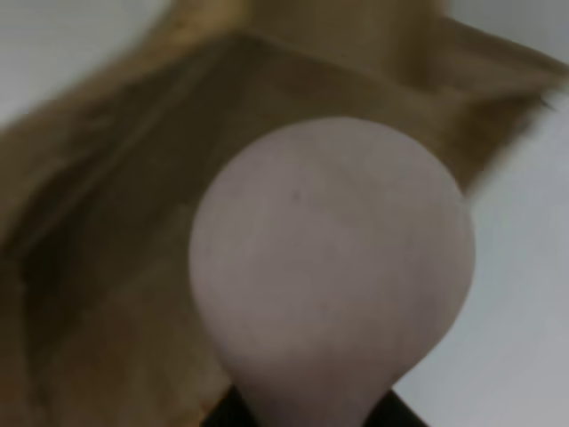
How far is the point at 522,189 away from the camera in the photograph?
336 millimetres

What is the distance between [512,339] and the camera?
0.316 metres

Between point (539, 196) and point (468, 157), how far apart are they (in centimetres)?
4.8

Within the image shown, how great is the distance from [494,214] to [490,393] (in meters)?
0.105

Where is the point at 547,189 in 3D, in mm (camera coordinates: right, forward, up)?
(158, 332, 15)

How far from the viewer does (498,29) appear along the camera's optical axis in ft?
1.158

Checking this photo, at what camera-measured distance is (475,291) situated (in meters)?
0.327

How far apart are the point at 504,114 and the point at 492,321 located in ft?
0.410

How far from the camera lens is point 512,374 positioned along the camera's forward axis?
1.021ft

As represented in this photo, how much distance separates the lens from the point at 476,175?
1.106 feet

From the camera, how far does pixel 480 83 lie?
32.9 centimetres

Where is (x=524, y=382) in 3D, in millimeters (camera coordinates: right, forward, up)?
(134, 309, -95)

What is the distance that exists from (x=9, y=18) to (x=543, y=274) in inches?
14.71

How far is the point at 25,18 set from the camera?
360 millimetres

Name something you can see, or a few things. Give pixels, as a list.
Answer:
- peach (331, 268)
